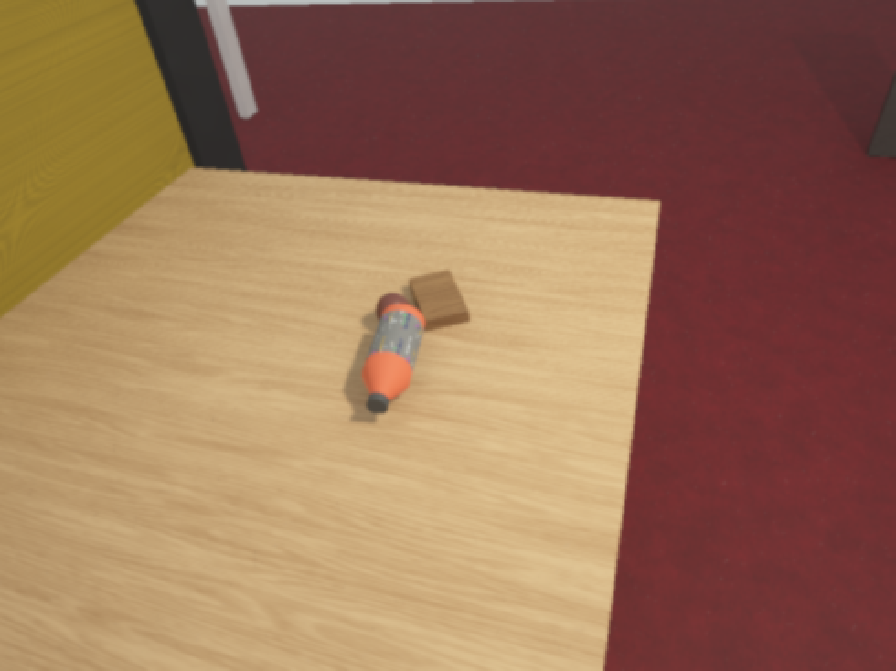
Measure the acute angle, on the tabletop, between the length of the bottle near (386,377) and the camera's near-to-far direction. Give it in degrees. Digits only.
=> 12
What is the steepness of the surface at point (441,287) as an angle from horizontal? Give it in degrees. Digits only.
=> 0
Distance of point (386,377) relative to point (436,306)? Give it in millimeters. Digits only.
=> 202
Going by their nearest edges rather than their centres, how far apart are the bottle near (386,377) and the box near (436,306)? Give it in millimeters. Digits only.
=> 15
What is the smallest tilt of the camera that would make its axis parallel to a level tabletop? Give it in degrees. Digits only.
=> 41
